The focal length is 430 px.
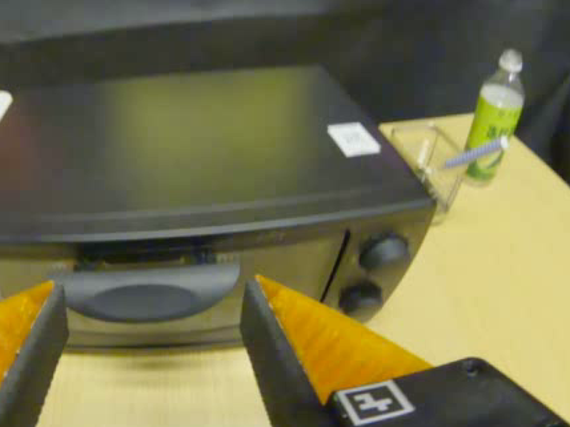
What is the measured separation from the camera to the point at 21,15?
0.49 m

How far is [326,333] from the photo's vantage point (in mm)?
129

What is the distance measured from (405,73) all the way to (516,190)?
1.201 feet

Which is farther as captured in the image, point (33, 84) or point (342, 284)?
point (33, 84)

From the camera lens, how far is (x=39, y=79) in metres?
0.56

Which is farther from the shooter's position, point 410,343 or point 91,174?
point 410,343

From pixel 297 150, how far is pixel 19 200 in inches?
7.34

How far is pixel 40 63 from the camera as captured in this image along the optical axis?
54.6cm

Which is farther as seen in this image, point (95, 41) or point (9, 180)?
point (95, 41)

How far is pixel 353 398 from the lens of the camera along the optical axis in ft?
0.29

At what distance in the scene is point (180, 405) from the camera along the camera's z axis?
0.32 meters

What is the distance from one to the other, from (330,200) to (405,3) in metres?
0.64

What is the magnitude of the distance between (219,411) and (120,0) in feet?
2.05

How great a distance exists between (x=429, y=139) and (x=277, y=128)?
1.048 feet

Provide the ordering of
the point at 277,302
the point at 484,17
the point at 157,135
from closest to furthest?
the point at 277,302 < the point at 157,135 < the point at 484,17

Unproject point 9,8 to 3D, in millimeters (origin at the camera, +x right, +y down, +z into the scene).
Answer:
(-403, -345, 472)

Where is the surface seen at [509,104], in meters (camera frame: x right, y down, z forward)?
(0.295, -0.131, 0.474)

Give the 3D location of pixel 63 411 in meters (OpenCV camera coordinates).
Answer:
(-0.159, 0.202, 0.285)

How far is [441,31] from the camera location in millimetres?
752

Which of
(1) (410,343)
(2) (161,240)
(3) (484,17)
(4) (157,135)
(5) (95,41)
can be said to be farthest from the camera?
(3) (484,17)

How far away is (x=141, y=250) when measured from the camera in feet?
0.74

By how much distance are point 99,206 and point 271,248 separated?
0.10m

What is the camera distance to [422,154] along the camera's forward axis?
1.790 ft
